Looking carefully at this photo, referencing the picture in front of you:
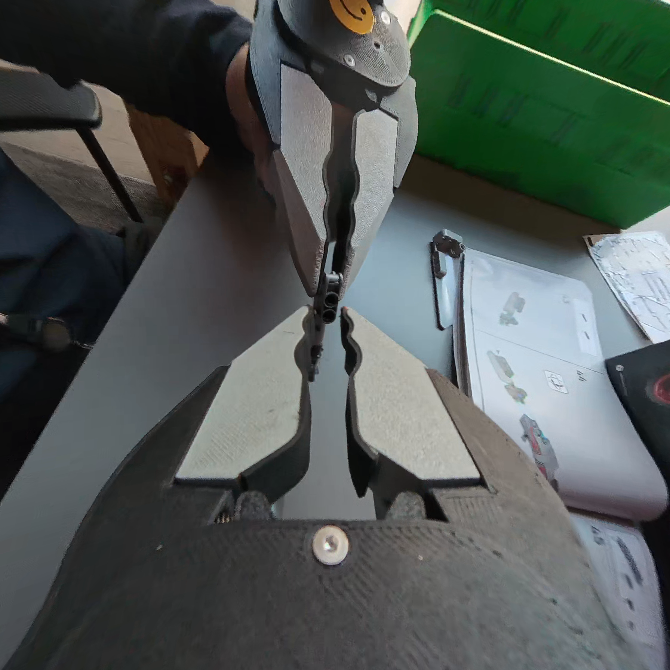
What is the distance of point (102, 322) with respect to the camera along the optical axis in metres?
0.31

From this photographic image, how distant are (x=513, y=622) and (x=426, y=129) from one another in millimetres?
343

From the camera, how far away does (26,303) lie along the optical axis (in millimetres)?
235

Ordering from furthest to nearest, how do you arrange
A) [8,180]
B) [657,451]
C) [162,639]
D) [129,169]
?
[129,169] → [8,180] → [657,451] → [162,639]

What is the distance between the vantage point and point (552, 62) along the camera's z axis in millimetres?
219

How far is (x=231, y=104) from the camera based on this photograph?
0.631 feet

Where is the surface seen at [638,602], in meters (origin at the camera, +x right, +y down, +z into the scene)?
(0.173, 0.153, 0.174)

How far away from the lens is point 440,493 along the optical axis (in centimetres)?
6.2

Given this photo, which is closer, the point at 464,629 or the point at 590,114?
the point at 464,629

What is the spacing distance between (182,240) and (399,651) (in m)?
0.25

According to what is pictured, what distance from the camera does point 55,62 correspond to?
0.24m

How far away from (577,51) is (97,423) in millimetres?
581

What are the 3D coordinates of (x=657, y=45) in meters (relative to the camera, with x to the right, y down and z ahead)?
(0.345, -0.311, 0.334)

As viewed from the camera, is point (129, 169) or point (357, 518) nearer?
point (357, 518)

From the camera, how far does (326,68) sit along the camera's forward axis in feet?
0.48

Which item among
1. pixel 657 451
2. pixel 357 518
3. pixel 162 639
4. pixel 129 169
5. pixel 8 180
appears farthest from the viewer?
pixel 129 169

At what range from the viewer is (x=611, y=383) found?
9.41 inches

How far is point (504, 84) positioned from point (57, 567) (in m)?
0.42

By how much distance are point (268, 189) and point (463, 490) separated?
22.7 cm

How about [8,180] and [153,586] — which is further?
[8,180]

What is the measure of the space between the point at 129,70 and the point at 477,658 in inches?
13.83

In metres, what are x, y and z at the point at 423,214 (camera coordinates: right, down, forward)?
(0.081, -0.112, 0.282)

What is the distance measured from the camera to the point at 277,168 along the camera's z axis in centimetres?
13.3
